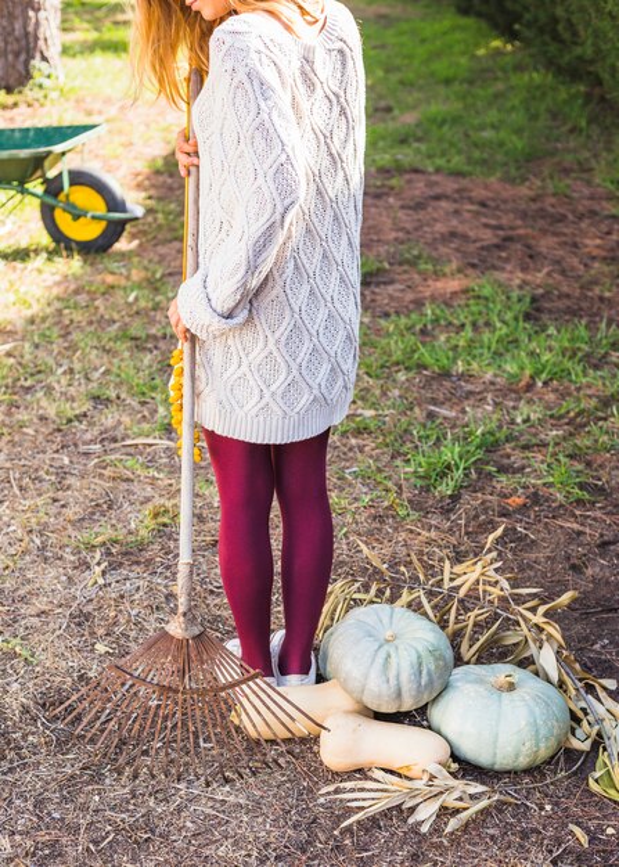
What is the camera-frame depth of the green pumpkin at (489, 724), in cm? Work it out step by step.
Edge pixels: (427, 717), (570, 717)
Real size across the view ≈ 32.5 cm
Apparent size = 570 - 427 = 143 px
Focal length ≈ 1110 px
Depth = focal length · real size / apparent size = 1110 · 32.5 / 143 = 252.3 cm
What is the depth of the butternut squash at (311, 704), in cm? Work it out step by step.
Edge pixels: (232, 713), (372, 713)
Real size across the view ≈ 33.3 cm
Apparent size = 372 - 232 = 140 px
Depth = focal length · real size / apparent size = 1110 · 33.3 / 140 = 264.0 cm
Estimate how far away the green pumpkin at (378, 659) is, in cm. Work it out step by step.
Edge pixels: (319, 659), (454, 659)
Real size across the view ≈ 31.4 cm
Apparent size = 454 - 319 = 135 px
Depth = focal length · real size / apparent size = 1110 · 31.4 / 135 = 258.2 cm
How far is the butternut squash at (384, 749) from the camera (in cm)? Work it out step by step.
Edge pixels: (318, 740), (450, 751)
Real size across the view ≈ 30.3 cm
Apparent size = √((450 - 318)² + (751 - 740)²) = 132 px
Depth = focal length · real size / apparent size = 1110 · 30.3 / 132 = 254.8 cm
